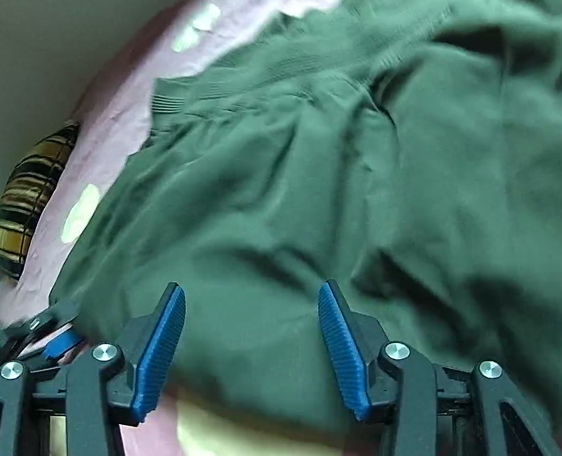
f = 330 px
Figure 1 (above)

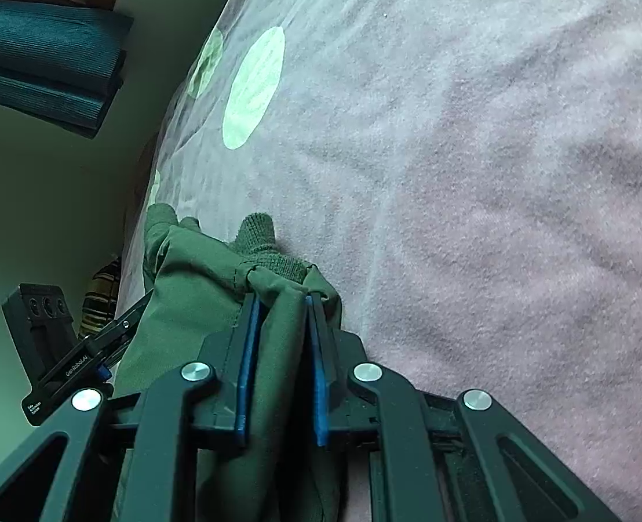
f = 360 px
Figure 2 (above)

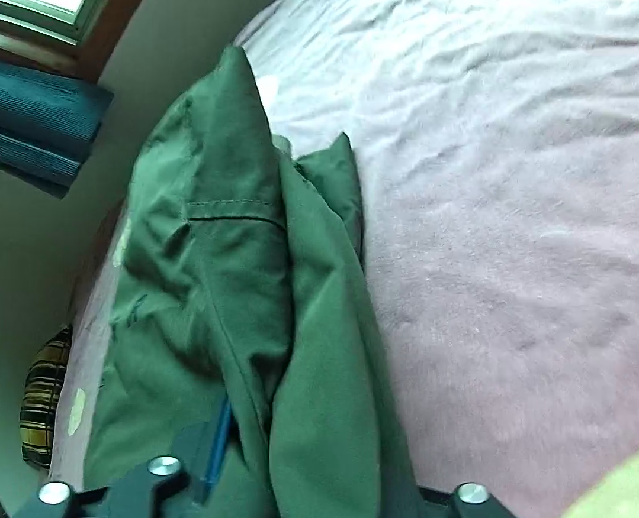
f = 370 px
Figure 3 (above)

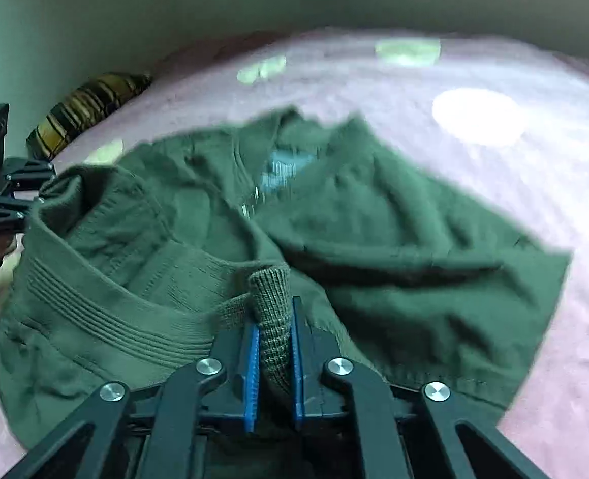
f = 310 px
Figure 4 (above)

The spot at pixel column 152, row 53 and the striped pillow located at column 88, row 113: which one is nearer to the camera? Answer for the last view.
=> The striped pillow located at column 88, row 113.
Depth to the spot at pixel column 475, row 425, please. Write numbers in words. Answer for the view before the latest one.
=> Ten centimetres.
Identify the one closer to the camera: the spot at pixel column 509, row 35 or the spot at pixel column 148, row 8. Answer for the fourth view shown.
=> The spot at pixel column 509, row 35.
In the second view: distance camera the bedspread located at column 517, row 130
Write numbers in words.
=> Seven centimetres.
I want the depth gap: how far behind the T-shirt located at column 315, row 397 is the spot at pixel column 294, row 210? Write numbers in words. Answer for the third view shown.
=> Four centimetres.
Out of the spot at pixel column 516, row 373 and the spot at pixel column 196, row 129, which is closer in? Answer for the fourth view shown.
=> The spot at pixel column 516, row 373.
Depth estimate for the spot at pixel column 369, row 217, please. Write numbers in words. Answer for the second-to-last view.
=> Eighteen centimetres.
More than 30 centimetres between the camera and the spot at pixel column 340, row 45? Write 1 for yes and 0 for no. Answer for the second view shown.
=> 0
